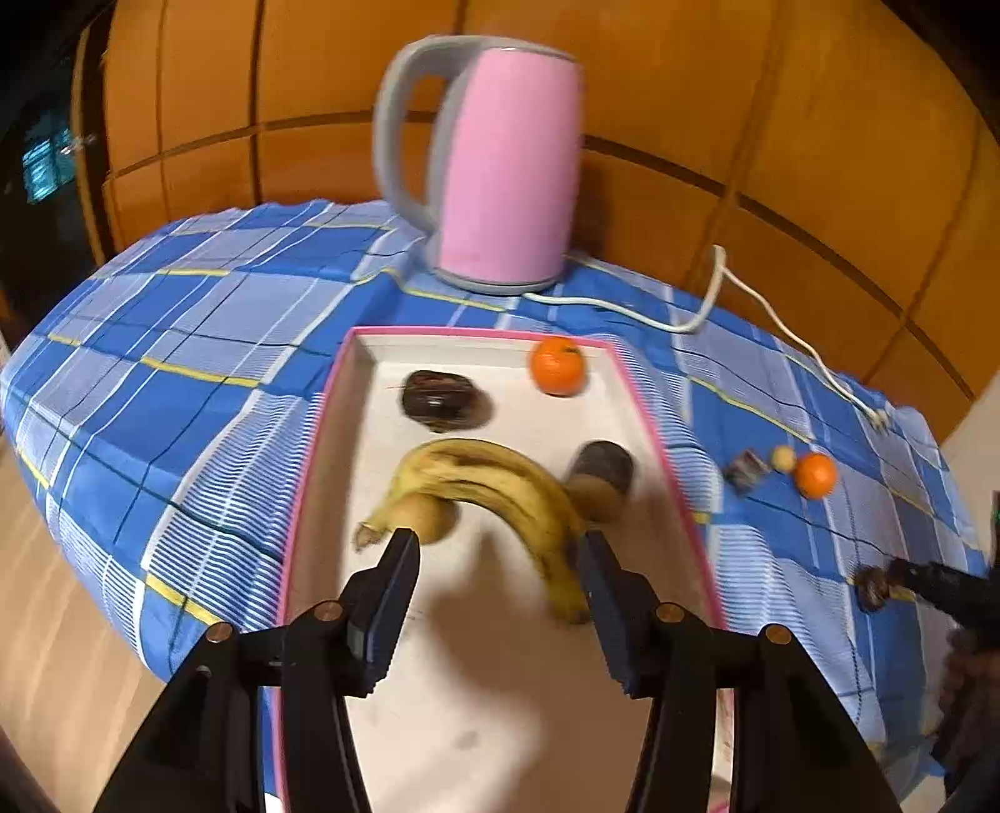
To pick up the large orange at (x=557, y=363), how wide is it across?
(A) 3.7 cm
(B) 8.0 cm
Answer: A
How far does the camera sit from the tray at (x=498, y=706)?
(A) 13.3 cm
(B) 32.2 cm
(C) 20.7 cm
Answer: A
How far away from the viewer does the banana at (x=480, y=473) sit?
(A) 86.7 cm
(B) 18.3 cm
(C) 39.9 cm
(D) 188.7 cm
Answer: B
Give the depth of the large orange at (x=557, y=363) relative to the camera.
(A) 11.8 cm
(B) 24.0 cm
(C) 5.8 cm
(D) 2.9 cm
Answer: B
